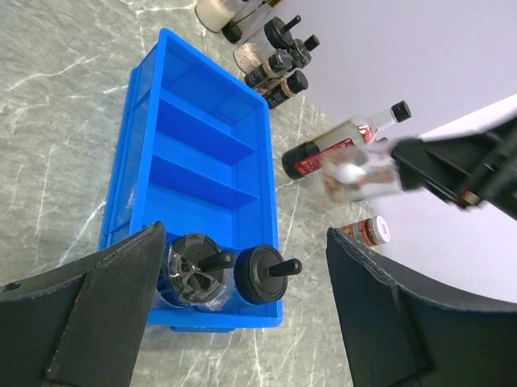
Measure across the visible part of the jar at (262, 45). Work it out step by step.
Real span ≈ 15.0 cm
Edge pixels: (237, 64), (300, 19)
Span in pixels = sqrt((300 - 237)^2 + (64 - 19)^2) = 77 px
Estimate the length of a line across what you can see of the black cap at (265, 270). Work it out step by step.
Real span ≈ 6.4 cm
Edge pixels: (249, 302), (276, 250)
Span in pixels = sqrt((276 - 249)^2 + (302 - 250)^2) = 59 px
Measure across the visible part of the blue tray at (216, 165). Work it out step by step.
Real span ≈ 21.1 cm
Edge pixels: (119, 138), (270, 142)
Span in pixels = sqrt((270 - 119)^2 + (142 - 138)^2) = 151 px
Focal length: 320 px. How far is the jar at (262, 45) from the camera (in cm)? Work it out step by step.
Distance from the camera = focal length * real span / span in pixels = 320 * 15.0 / 77 = 62.3 cm
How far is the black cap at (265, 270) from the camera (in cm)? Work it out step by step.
Distance from the camera = focal length * real span / span in pixels = 320 * 6.4 / 59 = 34.7 cm
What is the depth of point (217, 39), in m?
0.635
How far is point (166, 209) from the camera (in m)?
0.403
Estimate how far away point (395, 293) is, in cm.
7.7
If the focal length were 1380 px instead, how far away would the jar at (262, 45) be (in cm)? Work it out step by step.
Distance from the camera = focal length * real span / span in pixels = 1380 * 15.0 / 77 = 268.8 cm
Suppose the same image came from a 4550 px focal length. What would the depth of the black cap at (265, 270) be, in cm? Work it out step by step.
Distance from the camera = focal length * real span / span in pixels = 4550 * 6.4 / 59 = 493.6 cm
